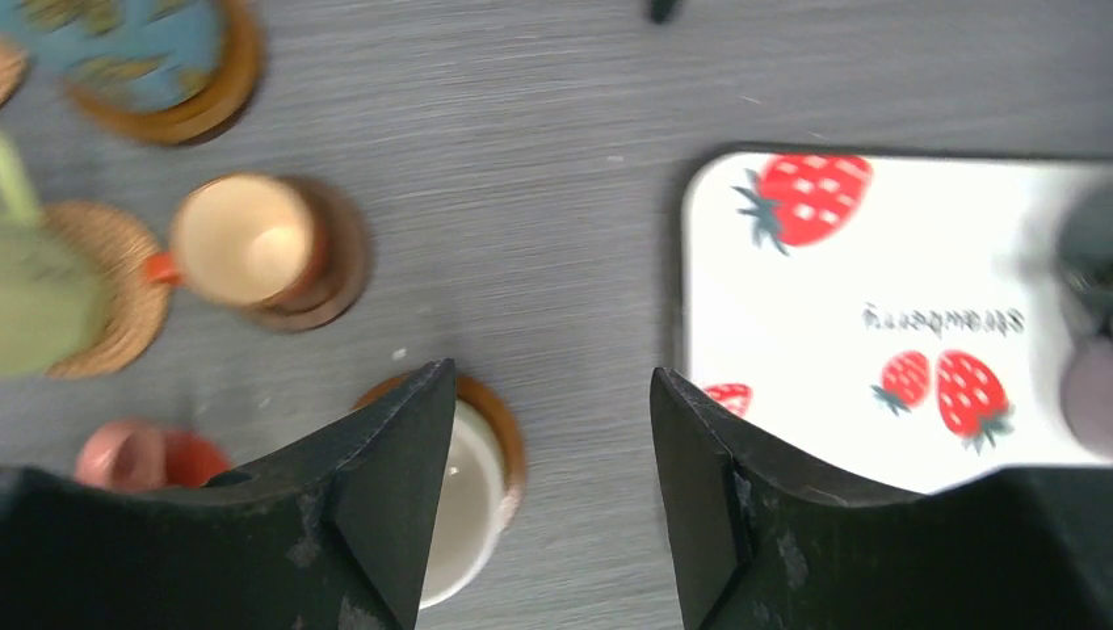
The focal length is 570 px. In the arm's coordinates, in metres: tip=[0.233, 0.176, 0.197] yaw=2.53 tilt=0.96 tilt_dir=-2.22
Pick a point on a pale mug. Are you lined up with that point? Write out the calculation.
Pale mug: at (466, 505)
Spot straight below the gripper: (540, 370)
Error right in the picture ≈ -0.030 m
Error up in the picture ≈ -0.053 m
Picture right, in the arm's axes = (cos(yaw), sin(yaw)) = (cos(2.53), sin(2.53)) = (-0.819, 0.574)
Picture up, in the arm's axes = (-sin(yaw), cos(yaw)) = (-0.574, -0.819)
Move = error right × picture right + error up × picture up = -0.030 × (-0.819, 0.574) + (-0.053) × (-0.574, -0.819) = (0.055, 0.026) m
Target = tip + move = (0.233, 0.176) + (0.055, 0.026) = (0.288, 0.202) m
Length of the move = √(0.055² + 0.026²) = 0.061 m
Lined up (within 0.02 m)? 0.061 ≥ 0.02, so no
